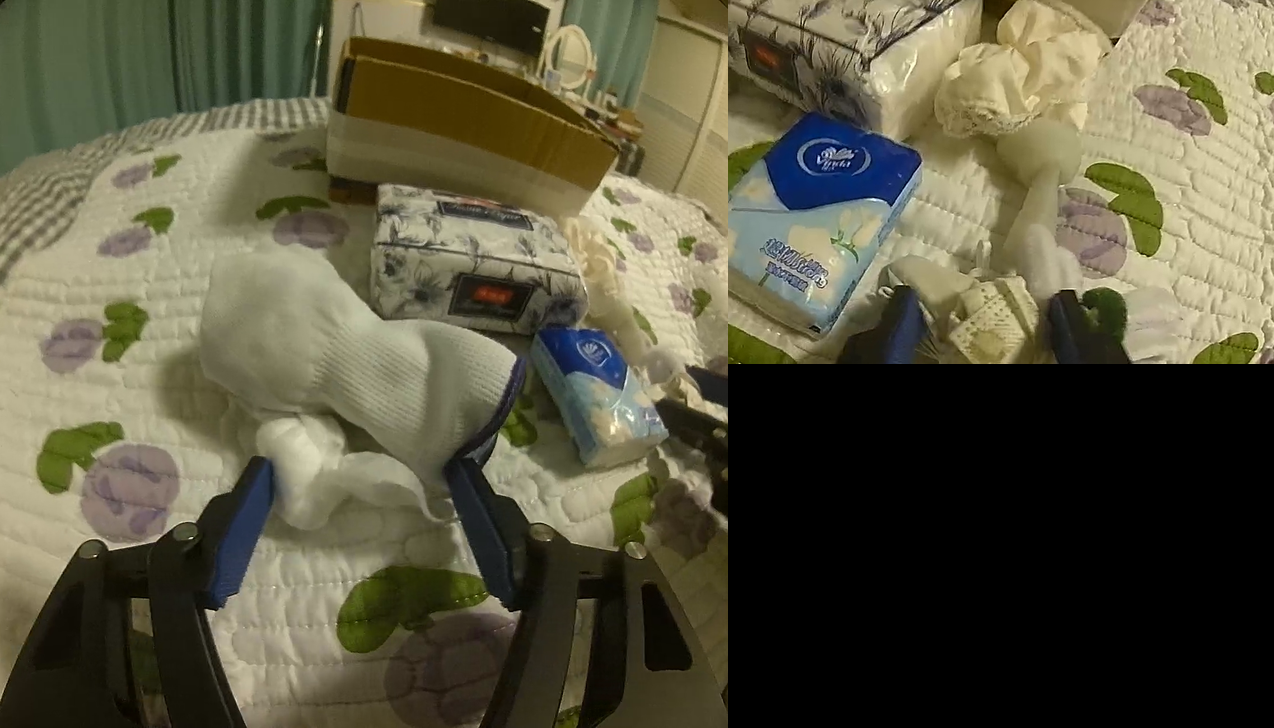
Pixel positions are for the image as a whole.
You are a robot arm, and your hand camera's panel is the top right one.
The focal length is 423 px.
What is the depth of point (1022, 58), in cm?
16.3
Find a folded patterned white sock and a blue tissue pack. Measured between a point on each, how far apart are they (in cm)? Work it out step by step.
Folded patterned white sock: pixel (986, 340), depth: about 10.7 cm
Blue tissue pack: pixel (815, 210), depth: about 11.8 cm
Offset in the image plane: about 6.1 cm
Depth offset = 11.8 - 10.7 = 1.1 cm
Straight-line distance = sqrt(offset in the image plane^2 + depth offset^2) = sqrt(6.1^2 + 1.1^2) = 6.2 cm
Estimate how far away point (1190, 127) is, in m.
0.220
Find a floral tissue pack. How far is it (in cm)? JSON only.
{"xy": [843, 33], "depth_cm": 14.0}
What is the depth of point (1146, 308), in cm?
15.6
